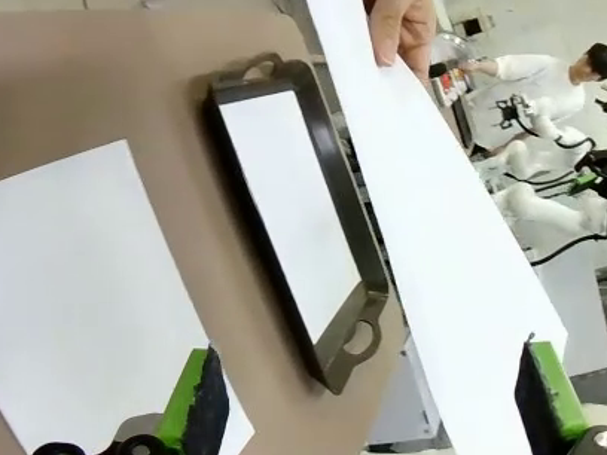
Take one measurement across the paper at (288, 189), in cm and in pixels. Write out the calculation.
Real size ≈ 29.5 cm
Endpoints: (256, 98), (333, 315)
Size in the image = √((333 - 256)² + (315 - 98)²) = 230 px
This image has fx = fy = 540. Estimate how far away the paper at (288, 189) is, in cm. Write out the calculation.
Distance = focal length × real size / size in the image = 540 × 29.5 / 230 = 69.3 cm
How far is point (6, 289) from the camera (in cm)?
28.2
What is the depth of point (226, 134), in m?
0.53
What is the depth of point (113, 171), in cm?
40.3
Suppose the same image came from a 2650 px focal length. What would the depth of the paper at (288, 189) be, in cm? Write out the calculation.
Distance = focal length × real size / size in the image = 2650 × 29.5 / 230 = 339.9 cm
